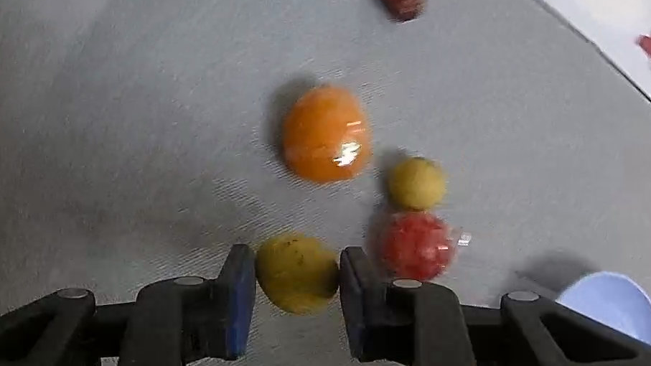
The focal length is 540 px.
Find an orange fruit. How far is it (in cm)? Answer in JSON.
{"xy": [325, 125], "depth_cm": 21.5}
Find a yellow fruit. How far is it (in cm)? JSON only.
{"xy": [298, 273], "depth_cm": 14.1}
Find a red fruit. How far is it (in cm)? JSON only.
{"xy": [417, 247], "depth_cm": 22.4}
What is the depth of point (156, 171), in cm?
20.3
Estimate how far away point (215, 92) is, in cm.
22.6
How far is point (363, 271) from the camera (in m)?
0.122
